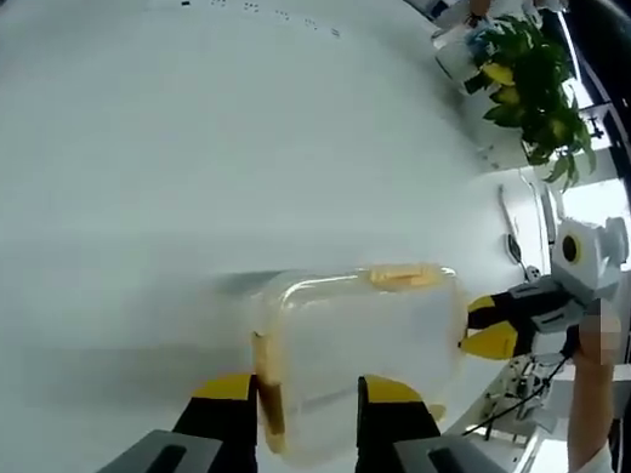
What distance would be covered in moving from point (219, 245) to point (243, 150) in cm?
7.3

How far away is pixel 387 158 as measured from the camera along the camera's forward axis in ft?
0.854

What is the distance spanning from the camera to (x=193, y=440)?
4.9cm

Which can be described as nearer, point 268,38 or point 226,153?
point 226,153

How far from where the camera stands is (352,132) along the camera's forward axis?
0.786ft

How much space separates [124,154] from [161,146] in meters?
0.028

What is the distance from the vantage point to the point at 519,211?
559 millimetres

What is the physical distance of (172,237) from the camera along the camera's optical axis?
0.145 m

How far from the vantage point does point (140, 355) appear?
0.119 m

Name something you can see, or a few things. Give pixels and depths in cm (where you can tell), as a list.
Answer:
- yellow latch (267,388): 10.3 cm
- leafy green plant (533,79)
- clear plastic food container (363,352)
- white worktop (169,176): 14.8 cm

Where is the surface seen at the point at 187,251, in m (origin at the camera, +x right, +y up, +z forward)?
(-0.081, -0.008, 0.148)

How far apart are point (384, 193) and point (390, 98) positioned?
0.485ft

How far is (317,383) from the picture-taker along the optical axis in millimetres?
166

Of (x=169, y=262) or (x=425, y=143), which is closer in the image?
(x=169, y=262)

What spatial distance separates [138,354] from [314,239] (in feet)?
0.495

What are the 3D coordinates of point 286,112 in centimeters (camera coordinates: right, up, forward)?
(-2.4, 10.9, 20.5)

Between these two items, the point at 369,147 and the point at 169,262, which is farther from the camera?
the point at 369,147

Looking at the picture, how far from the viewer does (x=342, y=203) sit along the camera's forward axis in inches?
8.54
